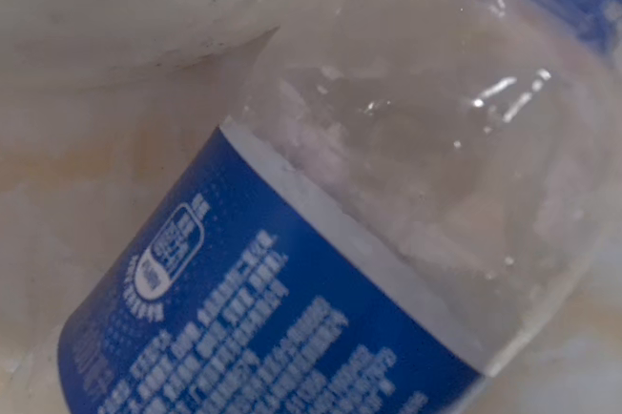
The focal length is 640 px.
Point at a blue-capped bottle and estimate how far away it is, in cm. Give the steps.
Location: (370, 238)
Edges: (183, 175), (471, 393)
Apparent size = sqrt((471 - 183)^2 + (393 - 175)^2) = 361 px
Actual size ≈ 4.9 cm
Distance = focal length * actual size / apparent size = 640 * 4.9 / 361 = 8.7 cm
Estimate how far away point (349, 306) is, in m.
0.081
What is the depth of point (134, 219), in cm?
14.7
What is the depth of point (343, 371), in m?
0.082
